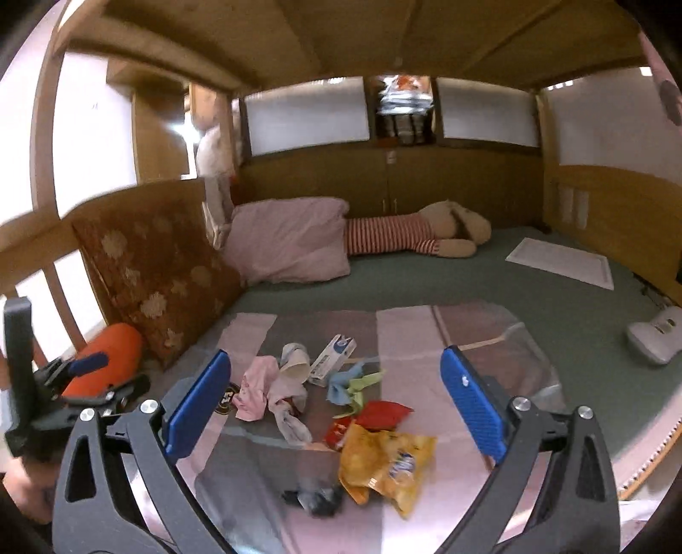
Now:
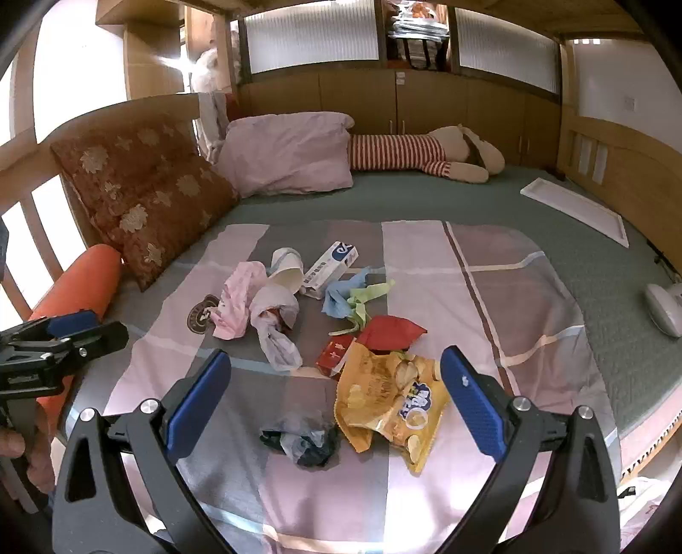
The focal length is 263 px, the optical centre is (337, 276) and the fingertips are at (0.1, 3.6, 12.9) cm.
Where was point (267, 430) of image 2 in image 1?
[287, 490]
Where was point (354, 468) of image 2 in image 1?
[356, 516]
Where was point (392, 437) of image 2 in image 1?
[384, 492]
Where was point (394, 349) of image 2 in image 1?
[384, 428]
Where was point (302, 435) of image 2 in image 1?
[315, 492]
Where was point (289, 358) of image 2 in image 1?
[301, 436]
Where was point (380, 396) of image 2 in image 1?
[374, 463]
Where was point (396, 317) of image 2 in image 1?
[387, 401]
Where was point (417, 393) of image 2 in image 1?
[403, 459]
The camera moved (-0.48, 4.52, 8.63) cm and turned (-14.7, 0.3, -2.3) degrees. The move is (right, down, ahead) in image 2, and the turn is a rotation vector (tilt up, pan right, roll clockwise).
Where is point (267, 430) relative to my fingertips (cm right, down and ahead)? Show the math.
In image 1: (287, 490)
Lens distortion: too large to triangulate
Depth by eye ≈ 21.3 cm
Right of the camera ≈ -6.7 cm
Down from the camera ≈ 14.7 cm
From the fingertips = (right, down, depth) − fingertips = (-6.7, 14.7, 21.3) − (0.1, 3.6, 12.9) = (-6.8, 11.1, 8.4) cm
Is that point where the fingertips would close? no
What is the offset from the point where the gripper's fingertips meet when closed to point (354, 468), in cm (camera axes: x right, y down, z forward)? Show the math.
In image 1: (356, 516)
Lens distortion: too large to triangulate
Depth by eye ≈ 20.9 cm
Right of the camera ≈ 1.7 cm
Down from the camera ≈ 19.0 cm
From the fingertips = (right, down, depth) − fingertips = (1.7, 19.0, 20.9) − (0.1, 3.6, 12.9) = (1.6, 15.4, 8.0) cm
Is that point where the fingertips would close? no
